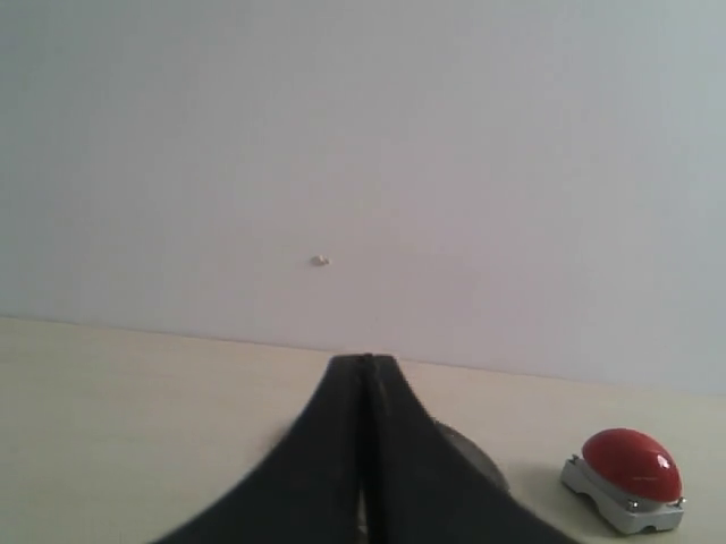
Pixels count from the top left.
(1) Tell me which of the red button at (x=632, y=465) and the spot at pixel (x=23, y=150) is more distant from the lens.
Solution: spot at pixel (x=23, y=150)
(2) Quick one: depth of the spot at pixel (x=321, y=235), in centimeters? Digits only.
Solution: 70.6
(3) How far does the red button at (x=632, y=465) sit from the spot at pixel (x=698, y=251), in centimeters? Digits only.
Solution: 44.1
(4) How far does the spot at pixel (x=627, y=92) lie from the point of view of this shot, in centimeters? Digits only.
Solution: 72.2
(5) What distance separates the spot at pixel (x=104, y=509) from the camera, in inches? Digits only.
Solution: 16.3
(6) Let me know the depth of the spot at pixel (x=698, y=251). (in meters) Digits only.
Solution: 0.811
